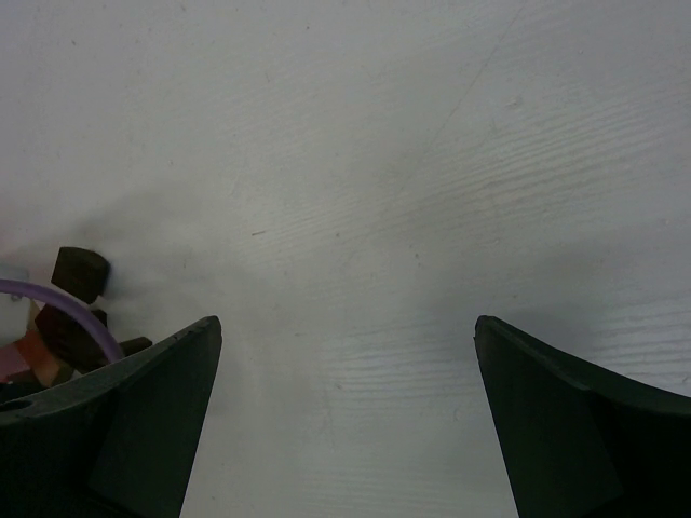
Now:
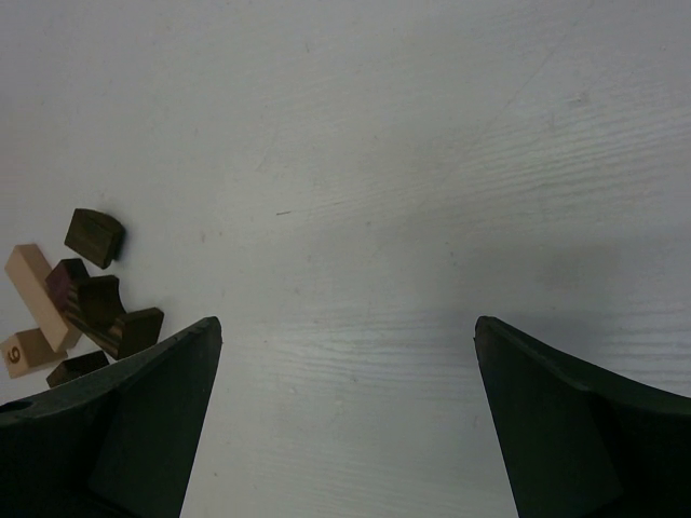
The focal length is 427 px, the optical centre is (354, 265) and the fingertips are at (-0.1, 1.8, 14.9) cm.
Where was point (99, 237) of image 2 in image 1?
[85, 273]
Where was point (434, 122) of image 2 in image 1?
[388, 135]
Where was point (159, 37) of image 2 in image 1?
[130, 80]
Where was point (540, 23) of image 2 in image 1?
[472, 38]
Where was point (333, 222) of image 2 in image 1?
[304, 237]
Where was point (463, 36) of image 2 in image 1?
[406, 55]
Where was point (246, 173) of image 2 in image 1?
[221, 198]
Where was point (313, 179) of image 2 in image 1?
[283, 199]
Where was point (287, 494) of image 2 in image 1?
[284, 509]
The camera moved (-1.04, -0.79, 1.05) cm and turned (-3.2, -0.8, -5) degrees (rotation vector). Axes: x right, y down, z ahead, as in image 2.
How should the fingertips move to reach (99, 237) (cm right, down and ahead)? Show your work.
Same point in image 1: (85, 273)
Lens distortion: small
Corrected for the turn = (85, 273) rotated by (3.2, 0.8, 5) degrees = (94, 226)
Disparity in y = 226 − 237 = -11 px
Pixels from centre = 226 − 265 = -39 px
Depth = (focal length × move down − pixels from centre × move ahead) ÷ disparity = (427 × (-0.79) − (-39) × 1.05) ÷ (-11) = (-337.33 − (-40.95)) ÷ (-11) = -296.38 ÷ (-11) = 26.9 cm
Right of the camera ≈ -16.3 cm
Down from the camera ≈ -1.8 cm
From the fingertips = (right, down, depth) − fingertips = (-16.3, -1.8, 26.9) − (-0.1, 1.8, 14.9) = (-16.2, -3.6, 12.0) cm
Is that point where the fingertips would close? no
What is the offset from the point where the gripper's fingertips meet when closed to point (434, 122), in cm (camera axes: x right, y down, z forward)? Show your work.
Same point in image 1: (388, 135)
Lens distortion: small
Corrected for the turn = (388, 135) rotated by (3.2, 0.8, 5) degrees = (407, 112)
Disparity in x = 407 − 434 = -27 px
Pixels from centre = 407 − 354 = 53 px
Depth = (focal length × move right − pixels from centre × move ahead) ÷ disparity = (427 × (-1.04) − 53 × 1.05) ÷ (-27) = (-444.08 − 55.65) ÷ (-27) = -499.73 ÷ (-27) = 18.5 cm
Right of the camera = (x − centre x) × depth ÷ focal length = (434 − 354) × 18.5 ÷ 427 = 3.5 cm
Down from the camera = (y − centre y) × depth ÷ focal length = (122 − 265) × 18.5 ÷ 427 = -6.2 cm
From the fingertips = (right, down, depth) − fingertips = (3.5, -6.2, 18.5) − (-0.1, 1.8, 14.9) = (3.6, -8.0, 3.6) cm
Is that point where the fingertips would close? no
